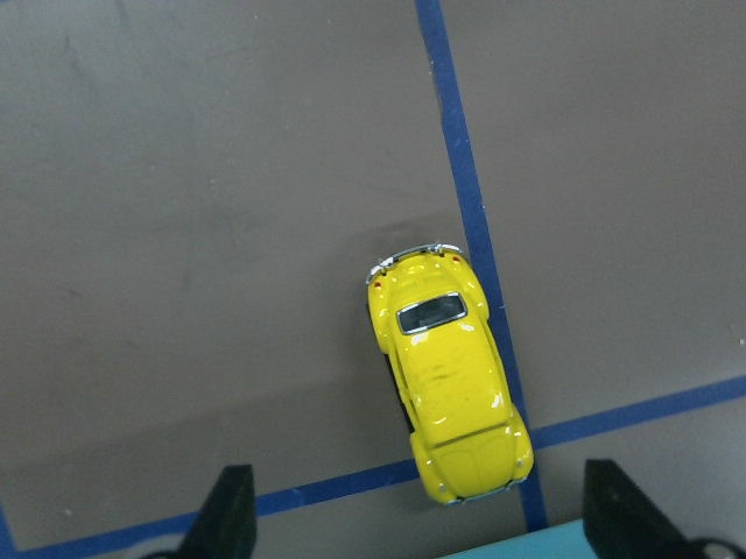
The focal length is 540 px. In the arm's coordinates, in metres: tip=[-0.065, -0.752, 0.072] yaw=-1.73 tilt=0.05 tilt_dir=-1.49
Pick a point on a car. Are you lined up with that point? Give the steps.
Car: at (428, 311)
Spot straight below the gripper: (394, 398)
Gap right in the picture ≈ 0.012 m
Gap up in the picture ≈ 0.041 m
Picture right, in the arm's axes = (cos(yaw), sin(yaw)) = (cos(-1.73), sin(-1.73)) = (-0.159, -0.987)
Picture up, in the arm's axes = (-sin(yaw), cos(yaw)) = (0.987, -0.159)
Move = gap right * picture right + gap up * picture up = 0.012 * (-0.159, -0.987) + 0.041 * (0.987, -0.159) = (0.039, -0.018) m
New position = tip + move = (-0.065, -0.752) + (0.039, -0.018) = (-0.026, -0.770) m
Length of the move = sqrt(0.039^2 + (-0.018)^2) = 0.043 m
Lined up (within 0.02 m)? 0.043 >= 0.02, so no
